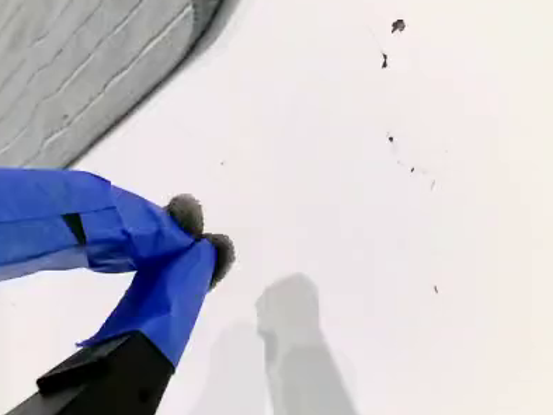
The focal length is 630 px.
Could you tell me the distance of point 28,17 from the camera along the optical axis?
386 mm

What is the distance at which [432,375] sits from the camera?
0.124 metres

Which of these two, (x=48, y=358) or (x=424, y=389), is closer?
(x=424, y=389)

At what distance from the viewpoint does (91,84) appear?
0.273 meters

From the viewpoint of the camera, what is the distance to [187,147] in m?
0.206

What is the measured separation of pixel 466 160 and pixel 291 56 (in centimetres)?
6.8

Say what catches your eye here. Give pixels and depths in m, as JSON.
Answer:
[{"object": "towel", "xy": [84, 14], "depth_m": 0.304}]

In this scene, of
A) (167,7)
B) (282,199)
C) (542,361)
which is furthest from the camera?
(167,7)

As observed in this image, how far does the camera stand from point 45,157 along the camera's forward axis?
11.59 inches

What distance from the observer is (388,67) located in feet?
0.493

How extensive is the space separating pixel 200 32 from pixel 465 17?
4.08 inches

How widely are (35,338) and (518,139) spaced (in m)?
0.208

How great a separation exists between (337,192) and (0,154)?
0.258 metres

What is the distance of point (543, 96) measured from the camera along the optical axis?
0.395ft

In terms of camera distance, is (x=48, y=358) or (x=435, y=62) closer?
(x=435, y=62)

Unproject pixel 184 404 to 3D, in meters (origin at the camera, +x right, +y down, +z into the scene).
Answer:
(-0.025, 0.054, 0.176)

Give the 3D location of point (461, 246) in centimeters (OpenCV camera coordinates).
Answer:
(3.6, 0.7, 12.6)

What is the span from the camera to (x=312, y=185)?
0.160 meters
